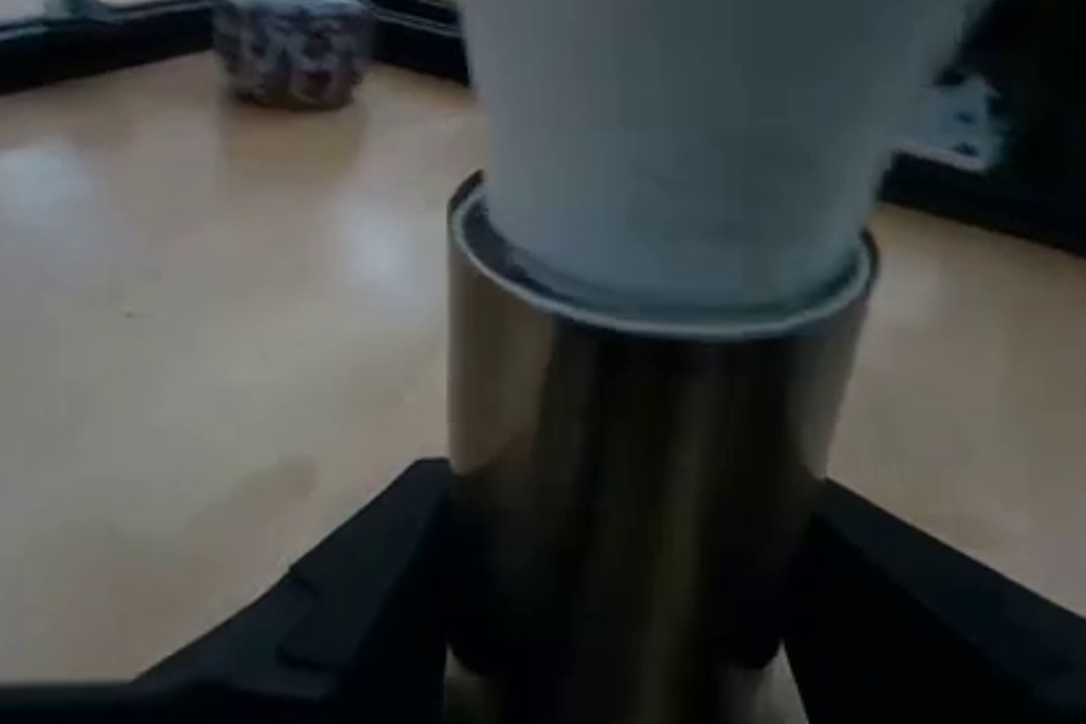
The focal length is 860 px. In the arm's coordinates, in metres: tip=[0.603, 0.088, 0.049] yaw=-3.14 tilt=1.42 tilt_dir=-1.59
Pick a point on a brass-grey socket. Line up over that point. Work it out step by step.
Brass-grey socket: pixel (651, 537)
Where the gripper would land: (564, 680)
Offset right in the picture ≈ -0.003 m
Offset up in the picture ≈ -0.030 m (as if seen from straight overhead; perspective puts the point's pixel above the landing spot)
Picture right, in the arm's axes = (cos(yaw), sin(yaw)) = (cos(-3.14), sin(-3.14)) = (-1.000, -0.002)
Picture up, in the arm's axes = (-sin(yaw), cos(yaw)) = (0.002, -1.000)
Move = offset right × picture right + offset up × picture up = -0.003 × (-1.000, -0.002) + (-0.030) × (0.002, -1.000) = (0.003, 0.030) m
Goal = tip + move = (0.603, 0.088) + (0.003, 0.030) = (0.606, 0.118) m
Length of the move = √(0.003² + 0.030²) = 0.030 m
Lined up before the move (within 0.02 m)? 0.030 ≥ 0.02, so no
